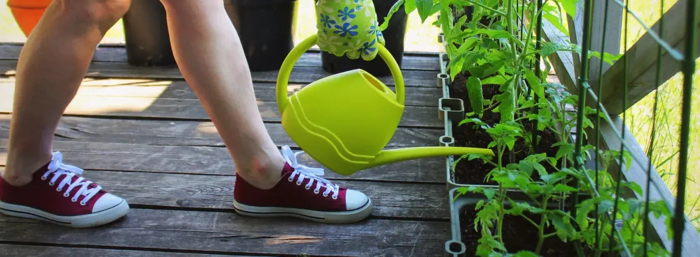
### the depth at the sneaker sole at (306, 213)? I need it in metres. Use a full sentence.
The sneaker sole at (306, 213) has a depth from the camera of 1.88 m.

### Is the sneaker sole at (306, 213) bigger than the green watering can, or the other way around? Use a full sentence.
For the sneaker sole at (306, 213) versus the green watering can, the larger object is the green watering can.

